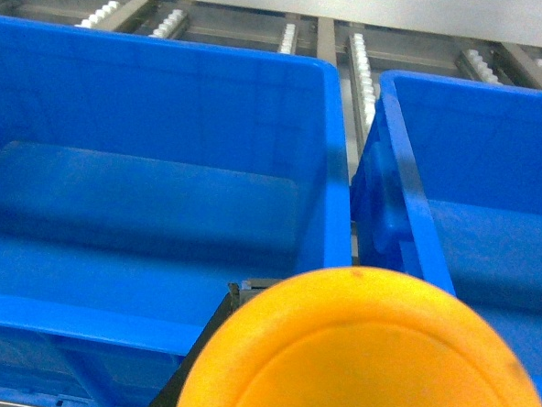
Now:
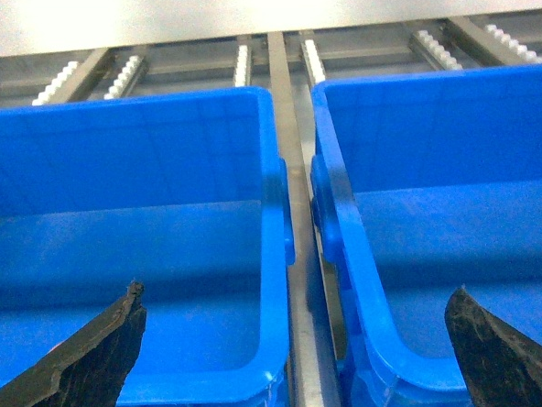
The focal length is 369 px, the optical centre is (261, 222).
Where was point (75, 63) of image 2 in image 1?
[115, 4]
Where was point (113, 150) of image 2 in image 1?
[156, 94]
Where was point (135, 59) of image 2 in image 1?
[179, 13]
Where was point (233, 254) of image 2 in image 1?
[257, 228]
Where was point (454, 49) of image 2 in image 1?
[501, 75]
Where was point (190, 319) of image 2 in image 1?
[206, 284]
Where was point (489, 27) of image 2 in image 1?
[539, 61]
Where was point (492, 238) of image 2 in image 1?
[519, 267]
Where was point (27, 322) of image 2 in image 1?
[34, 252]
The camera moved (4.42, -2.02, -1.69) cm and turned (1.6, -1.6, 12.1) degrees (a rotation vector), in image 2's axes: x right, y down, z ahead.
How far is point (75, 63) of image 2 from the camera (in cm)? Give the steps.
Same point in image 1: (115, 4)
Lens distortion: small
Corrected for the turn = (115, 4) rotated by (-1.6, 1.6, -12.1) degrees = (89, 53)
Shift in x = 89 - 75 = 14 px
Pixels from centre = 89 - 261 = -172 px
Depth = (focal length × move right - pixels from centre × move ahead) / shift = (369 × 4.42 - (-172) × (-1.69)) / 14 = (1630.98 - 290.68) / 14 = 1340.3 / 14 = 95.7 cm
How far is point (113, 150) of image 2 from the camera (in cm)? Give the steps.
Same point in image 1: (156, 94)
Lens distortion: small
Corrected for the turn = (156, 94) rotated by (-1.6, 1.6, -12.1) degrees = (145, 130)
Shift in x = 145 - 113 = 32 px
Pixels from centre = 145 - 261 = -116 px
Depth = (focal length × move right - pixels from centre × move ahead) / shift = (369 × 4.42 - (-116) × (-1.69)) / 32 = (1630.98 - 196.04) / 32 = 1434.94 / 32 = 44.8 cm
